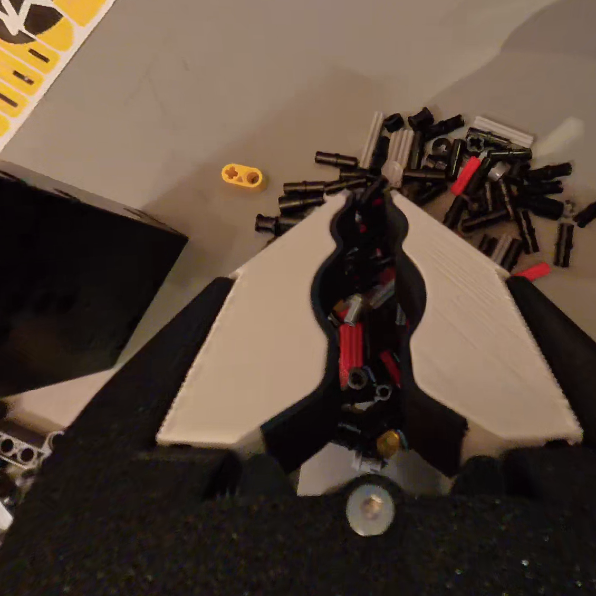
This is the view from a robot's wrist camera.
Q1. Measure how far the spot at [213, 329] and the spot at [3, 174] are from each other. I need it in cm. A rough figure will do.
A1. 5

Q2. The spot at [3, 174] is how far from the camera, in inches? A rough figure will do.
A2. 4

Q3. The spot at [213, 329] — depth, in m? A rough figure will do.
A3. 0.09

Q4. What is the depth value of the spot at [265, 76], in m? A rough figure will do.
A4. 0.17

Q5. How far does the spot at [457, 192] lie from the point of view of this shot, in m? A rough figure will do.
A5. 0.15

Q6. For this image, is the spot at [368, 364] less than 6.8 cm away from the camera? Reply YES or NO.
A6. NO

